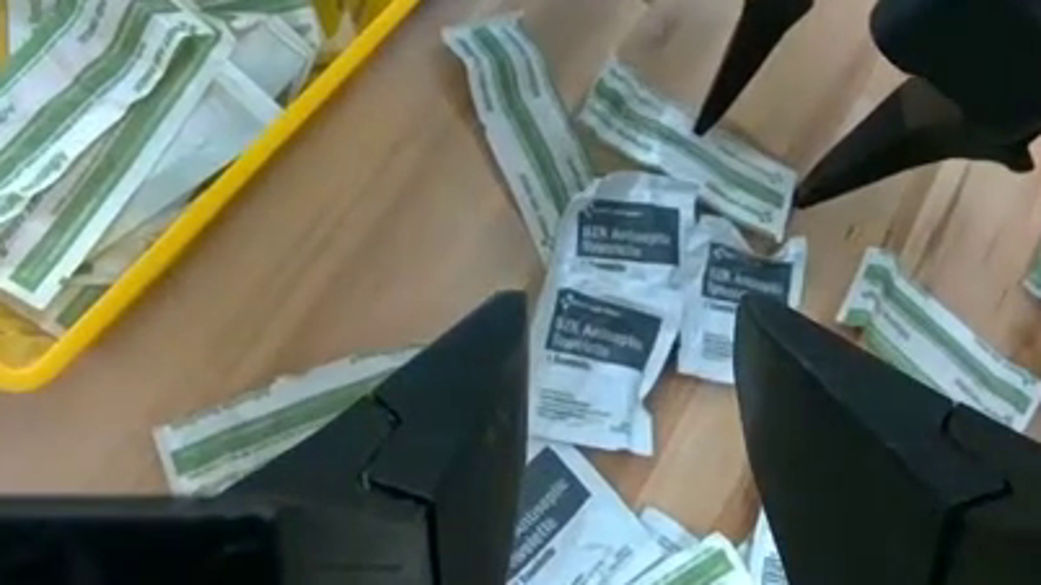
Input: If the frame were rotated by one half-turn, where would the whitish packet at pixel (736,273) sit relative to the green-and-white strip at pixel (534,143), left or right?
1: left
2: right
Output: 1: left
Input: Seen from the camera, does reaching the green-and-white strip from its left put the hand between the whitish packet at pixel (736,273) and the green-and-white strip?
1: yes
2: no
Output: 2: no
Input: If the photo is revealed on screen with a downward wipe, which of the whitish packet at pixel (736,273) or the green-and-white strip shows up first?
1: the green-and-white strip
2: the whitish packet
Output: 1: the green-and-white strip
Input: Sorting by position in the frame with the highest in the image listed first, which of the whitish packet at pixel (736,273) or the green-and-white strip comes first?
1: the green-and-white strip
2: the whitish packet
Output: 1: the green-and-white strip
